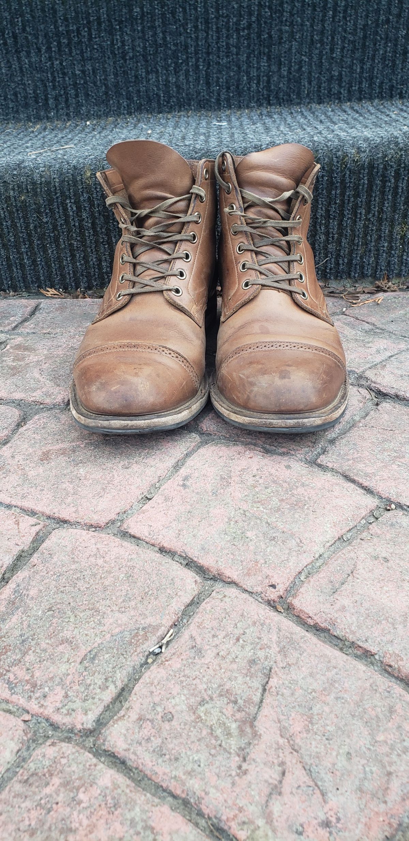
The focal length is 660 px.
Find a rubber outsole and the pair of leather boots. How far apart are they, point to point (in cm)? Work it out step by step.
Rubber outsole: pixel (139, 420), depth ≈ 51.6 cm
Pair of leather boots: pixel (182, 297), depth ≈ 57.7 cm
Offset in the image plane ≈ 11.1 cm
Depth offset = 57.7 − 51.6 = 6.1 cm
Straight-line distance = √(offset in the image plane² + depth offset²) = √(11.1² + 6.1²) = 12.7 cm
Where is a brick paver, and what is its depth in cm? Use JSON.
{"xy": [250, 515], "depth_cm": 45.9}
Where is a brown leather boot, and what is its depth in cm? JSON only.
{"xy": [151, 294], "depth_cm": 57.3}
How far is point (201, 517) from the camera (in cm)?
45.9
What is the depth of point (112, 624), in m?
0.393
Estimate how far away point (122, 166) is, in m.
0.577
